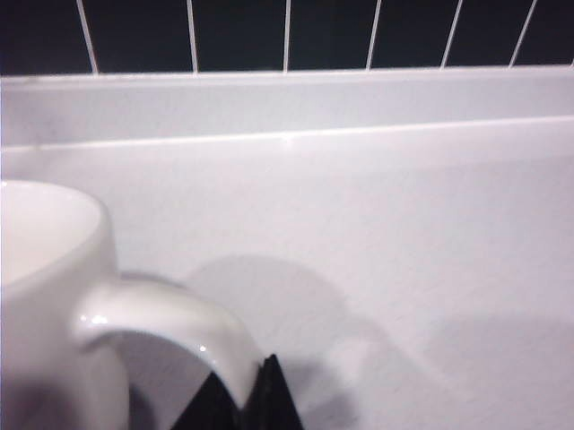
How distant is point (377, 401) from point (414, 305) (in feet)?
0.21

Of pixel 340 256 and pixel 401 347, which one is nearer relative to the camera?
pixel 401 347

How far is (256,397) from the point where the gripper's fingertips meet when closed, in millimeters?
9

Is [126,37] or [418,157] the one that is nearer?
[126,37]

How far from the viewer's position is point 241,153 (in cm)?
35.2

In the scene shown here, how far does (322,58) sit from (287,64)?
32 mm

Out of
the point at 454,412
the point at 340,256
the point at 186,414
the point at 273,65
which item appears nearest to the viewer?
the point at 186,414

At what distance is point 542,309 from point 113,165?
1.031 feet

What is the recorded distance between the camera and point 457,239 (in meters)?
0.28

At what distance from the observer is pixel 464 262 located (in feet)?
0.86

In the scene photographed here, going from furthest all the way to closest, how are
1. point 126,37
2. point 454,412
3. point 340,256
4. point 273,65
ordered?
point 273,65, point 126,37, point 340,256, point 454,412

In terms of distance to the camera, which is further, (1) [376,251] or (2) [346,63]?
(2) [346,63]

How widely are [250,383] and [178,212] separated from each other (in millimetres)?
209

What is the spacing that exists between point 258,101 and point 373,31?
0.12m

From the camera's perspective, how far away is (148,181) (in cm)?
31.2

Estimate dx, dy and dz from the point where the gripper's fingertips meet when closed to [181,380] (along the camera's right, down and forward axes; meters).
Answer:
(-0.042, 0.040, 0.093)

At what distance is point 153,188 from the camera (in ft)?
1.00

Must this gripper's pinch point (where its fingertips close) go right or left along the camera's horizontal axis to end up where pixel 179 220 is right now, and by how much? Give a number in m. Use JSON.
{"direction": "left", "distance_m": 0.068}

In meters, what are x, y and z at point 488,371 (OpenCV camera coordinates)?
(0.096, 0.078, 0.201)

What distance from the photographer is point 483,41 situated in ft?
1.28

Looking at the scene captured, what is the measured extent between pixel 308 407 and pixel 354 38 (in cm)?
30.3

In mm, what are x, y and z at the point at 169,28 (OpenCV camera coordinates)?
(-96, -145, 320)

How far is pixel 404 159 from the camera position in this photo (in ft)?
1.19

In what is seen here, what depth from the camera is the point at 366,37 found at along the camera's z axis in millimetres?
362

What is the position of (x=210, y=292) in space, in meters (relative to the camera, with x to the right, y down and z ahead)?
(-0.046, 0.045, 0.231)

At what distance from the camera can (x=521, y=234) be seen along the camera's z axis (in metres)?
0.29

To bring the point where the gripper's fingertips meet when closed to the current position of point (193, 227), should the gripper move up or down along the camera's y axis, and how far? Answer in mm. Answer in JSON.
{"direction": "up", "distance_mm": 28}
